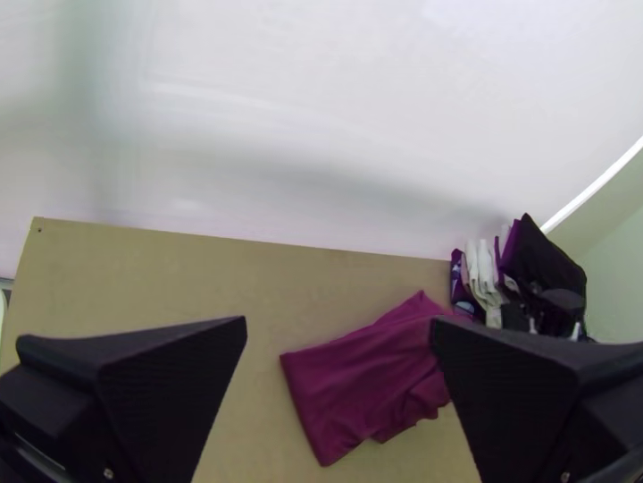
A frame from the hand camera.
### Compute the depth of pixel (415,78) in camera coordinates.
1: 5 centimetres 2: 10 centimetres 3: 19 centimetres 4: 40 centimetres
4

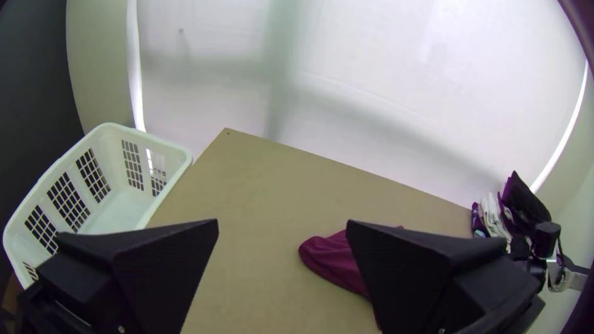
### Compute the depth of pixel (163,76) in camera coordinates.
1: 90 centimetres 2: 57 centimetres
2

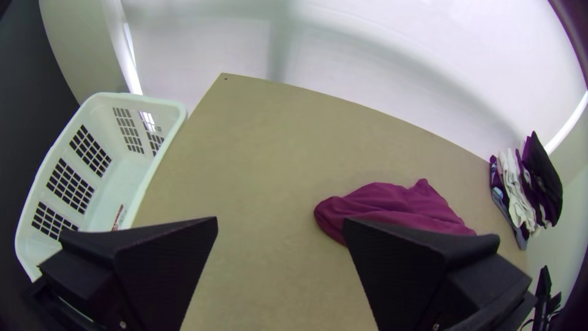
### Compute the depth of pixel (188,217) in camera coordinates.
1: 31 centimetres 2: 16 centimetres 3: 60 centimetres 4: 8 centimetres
1

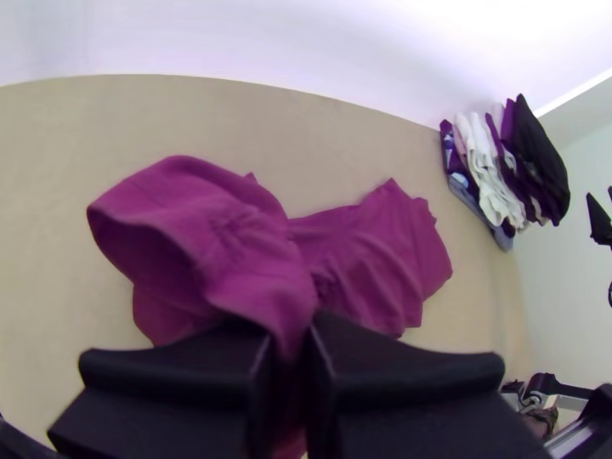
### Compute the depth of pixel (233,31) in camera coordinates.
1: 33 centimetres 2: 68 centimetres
1

